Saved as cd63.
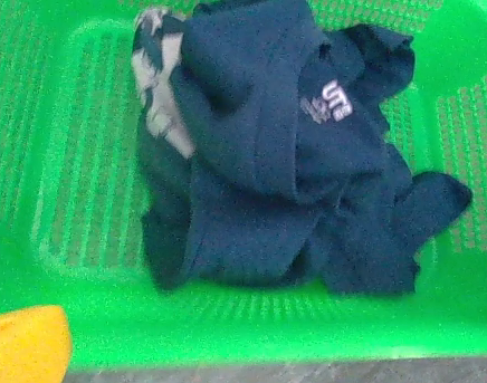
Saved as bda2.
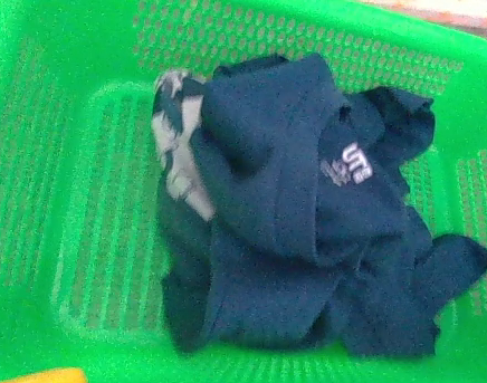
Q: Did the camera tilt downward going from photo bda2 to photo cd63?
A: yes
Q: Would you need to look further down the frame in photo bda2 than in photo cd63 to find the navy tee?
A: yes
